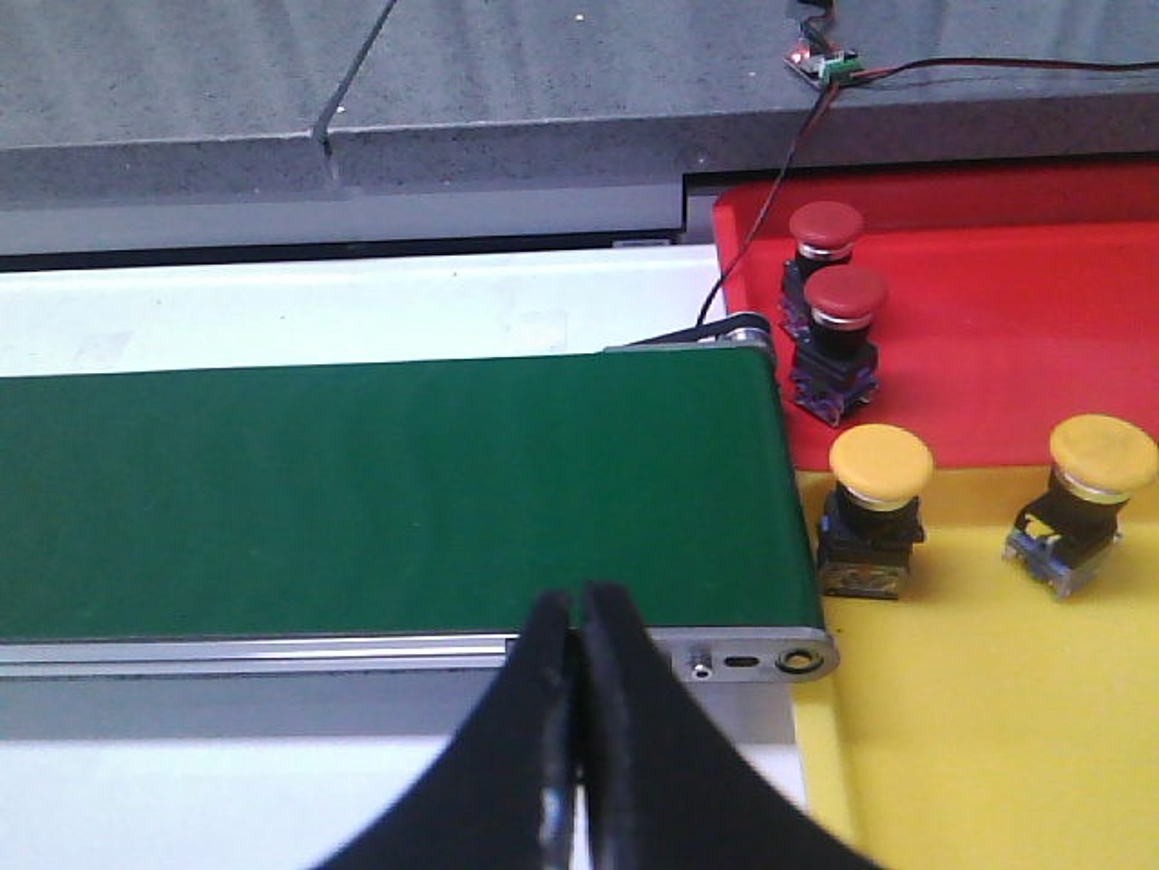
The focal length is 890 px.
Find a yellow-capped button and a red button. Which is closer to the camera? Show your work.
Yellow-capped button: at (879, 461), depth ≈ 34.0 cm
Red button: at (819, 225), depth ≈ 45.8 cm
Depths: 34.0 < 45.8
Closer to the camera: yellow-capped button
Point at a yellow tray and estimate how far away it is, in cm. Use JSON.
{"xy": [980, 733], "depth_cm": 33.8}
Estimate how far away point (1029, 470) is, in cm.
38.7
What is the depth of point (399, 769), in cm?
35.1
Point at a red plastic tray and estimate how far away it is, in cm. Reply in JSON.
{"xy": [1016, 325], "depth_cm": 50.2}
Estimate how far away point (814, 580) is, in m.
0.317
